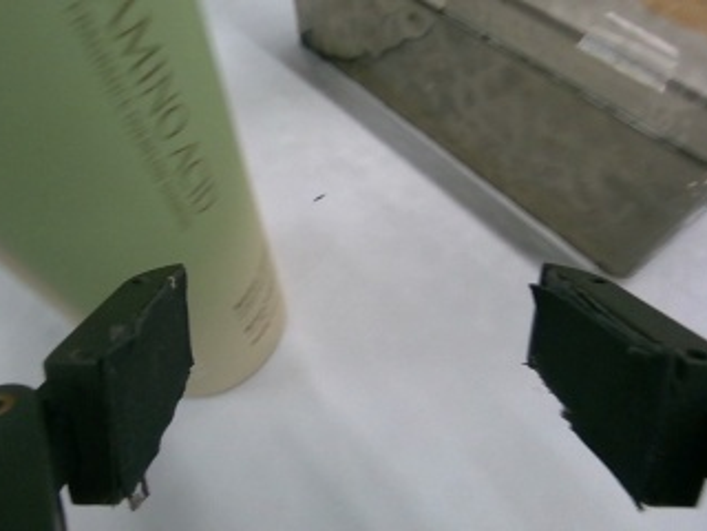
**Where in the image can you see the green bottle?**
(107, 142)

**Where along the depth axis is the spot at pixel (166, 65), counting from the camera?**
9.1 cm.

